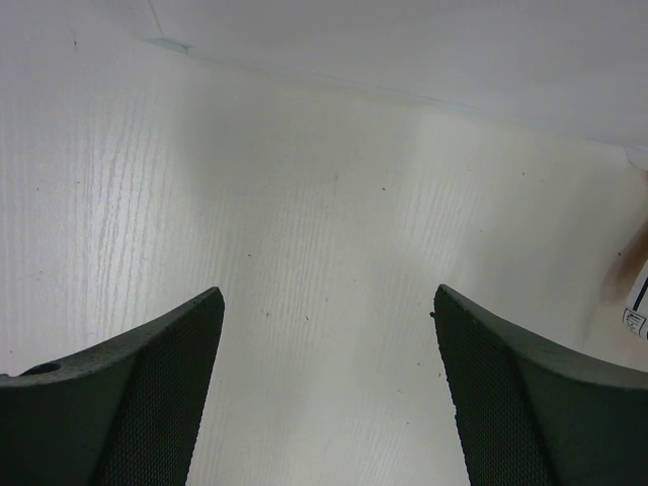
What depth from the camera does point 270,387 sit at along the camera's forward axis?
309 mm

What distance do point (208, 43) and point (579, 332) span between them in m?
0.424

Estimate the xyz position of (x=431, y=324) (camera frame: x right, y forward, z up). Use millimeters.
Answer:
(87, 339, -68)

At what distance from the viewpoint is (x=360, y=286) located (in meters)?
0.306

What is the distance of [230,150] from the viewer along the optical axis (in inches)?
9.75

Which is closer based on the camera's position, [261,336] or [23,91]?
[23,91]

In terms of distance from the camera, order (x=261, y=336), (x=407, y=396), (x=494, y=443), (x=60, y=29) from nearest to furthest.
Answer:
(x=494, y=443) → (x=60, y=29) → (x=261, y=336) → (x=407, y=396)

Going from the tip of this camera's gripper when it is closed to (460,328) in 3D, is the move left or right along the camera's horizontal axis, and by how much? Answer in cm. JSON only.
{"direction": "right", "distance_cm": 4.0}

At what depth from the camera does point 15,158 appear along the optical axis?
0.215m

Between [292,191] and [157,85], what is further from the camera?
[292,191]

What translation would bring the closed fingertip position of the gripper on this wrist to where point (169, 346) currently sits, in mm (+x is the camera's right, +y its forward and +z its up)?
(-39, -49, -7)

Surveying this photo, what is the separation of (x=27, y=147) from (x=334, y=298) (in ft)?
0.696

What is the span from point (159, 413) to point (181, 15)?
0.697ft

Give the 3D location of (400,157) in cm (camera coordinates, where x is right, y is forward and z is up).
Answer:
(5.1, 28.4, 6.2)

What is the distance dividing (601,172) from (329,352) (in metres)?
0.285

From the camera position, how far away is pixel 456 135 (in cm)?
29.2

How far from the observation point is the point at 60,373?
0.234ft

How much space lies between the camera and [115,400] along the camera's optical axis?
0.077m

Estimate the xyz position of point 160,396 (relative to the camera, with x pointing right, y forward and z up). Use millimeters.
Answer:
(-41, 96, -37)

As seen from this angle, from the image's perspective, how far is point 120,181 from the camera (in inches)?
9.21

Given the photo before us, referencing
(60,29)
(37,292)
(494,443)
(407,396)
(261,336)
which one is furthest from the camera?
(407,396)

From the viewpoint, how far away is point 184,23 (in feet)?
0.721

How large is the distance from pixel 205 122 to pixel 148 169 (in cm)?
4.4

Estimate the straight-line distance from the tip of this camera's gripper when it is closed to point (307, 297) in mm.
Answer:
148

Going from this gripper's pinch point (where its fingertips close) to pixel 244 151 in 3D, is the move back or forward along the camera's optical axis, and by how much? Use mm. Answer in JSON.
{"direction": "forward", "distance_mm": 101}

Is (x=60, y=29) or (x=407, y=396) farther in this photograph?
(x=407, y=396)

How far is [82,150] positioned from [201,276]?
102 mm
